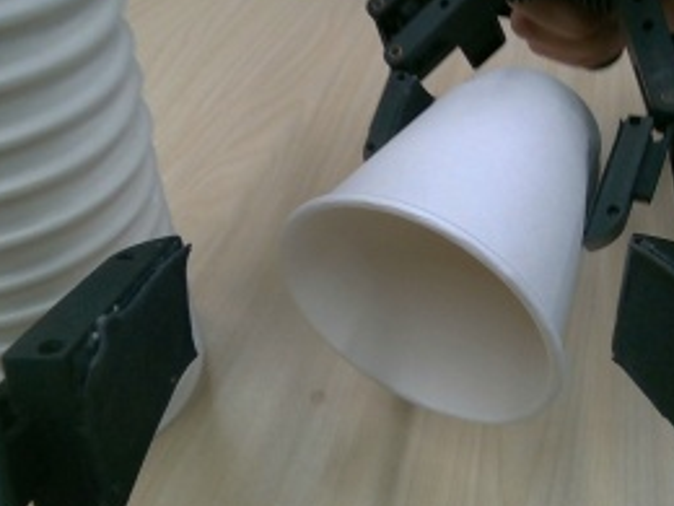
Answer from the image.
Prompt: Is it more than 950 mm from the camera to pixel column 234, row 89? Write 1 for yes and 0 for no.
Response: 0

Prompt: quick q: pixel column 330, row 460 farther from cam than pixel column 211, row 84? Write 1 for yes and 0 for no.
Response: 0

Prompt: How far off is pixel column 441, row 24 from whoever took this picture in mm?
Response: About 188 mm.

